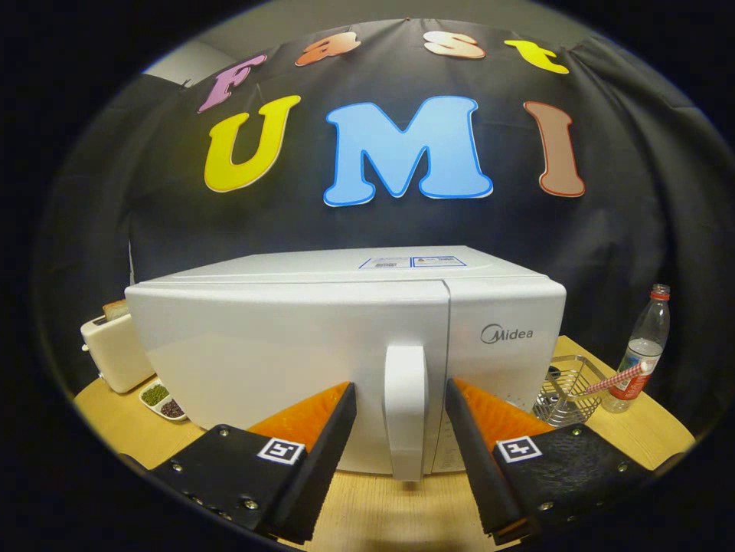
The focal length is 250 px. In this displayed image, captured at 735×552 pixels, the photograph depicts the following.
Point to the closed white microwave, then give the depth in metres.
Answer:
[273,345], 0.132 metres

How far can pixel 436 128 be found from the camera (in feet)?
1.388

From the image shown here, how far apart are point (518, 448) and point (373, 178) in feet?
1.692

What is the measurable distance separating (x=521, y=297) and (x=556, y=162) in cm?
52.9

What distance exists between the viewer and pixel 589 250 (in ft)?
1.326

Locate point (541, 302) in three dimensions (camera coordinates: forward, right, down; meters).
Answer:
(0.105, 0.088, 0.015)

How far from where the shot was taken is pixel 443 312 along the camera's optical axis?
114 mm

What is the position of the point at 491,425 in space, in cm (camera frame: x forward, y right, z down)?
(7.4, 4.7, 6.9)

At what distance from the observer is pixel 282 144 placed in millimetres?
506

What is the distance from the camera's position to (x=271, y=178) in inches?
20.65

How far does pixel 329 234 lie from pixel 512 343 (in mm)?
459

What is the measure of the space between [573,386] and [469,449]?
29.4cm

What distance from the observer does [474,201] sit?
44.2cm

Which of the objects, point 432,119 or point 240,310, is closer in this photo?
point 240,310

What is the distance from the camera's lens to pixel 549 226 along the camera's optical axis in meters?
0.422

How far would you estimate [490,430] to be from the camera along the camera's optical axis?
0.071 metres

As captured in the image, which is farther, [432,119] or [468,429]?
[432,119]

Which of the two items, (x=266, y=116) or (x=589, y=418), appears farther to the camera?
(x=266, y=116)
